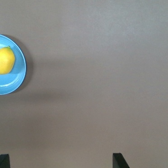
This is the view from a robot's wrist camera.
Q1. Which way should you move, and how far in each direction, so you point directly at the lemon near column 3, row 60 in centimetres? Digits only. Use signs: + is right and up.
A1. (-19.3, 11.3)

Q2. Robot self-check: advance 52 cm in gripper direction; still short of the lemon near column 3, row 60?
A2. No.

